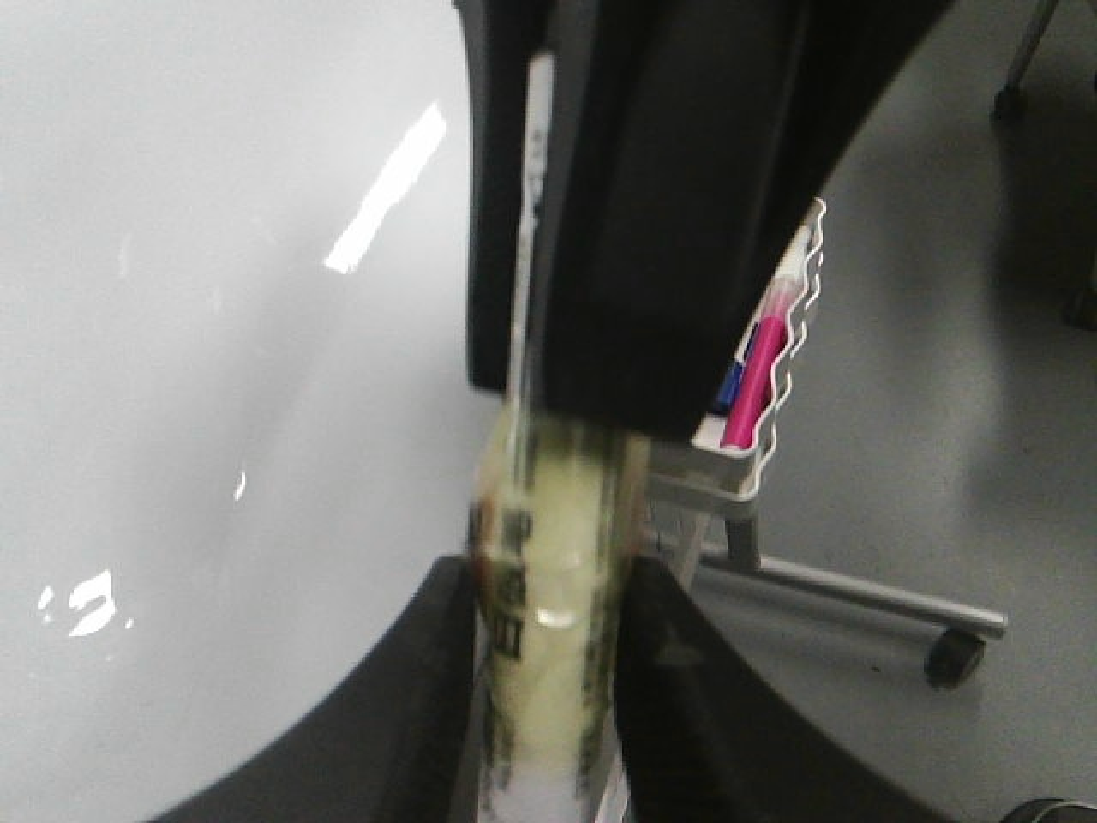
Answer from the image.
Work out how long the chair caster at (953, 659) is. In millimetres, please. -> 73 millimetres
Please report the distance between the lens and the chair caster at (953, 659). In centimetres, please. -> 101.4 centimetres
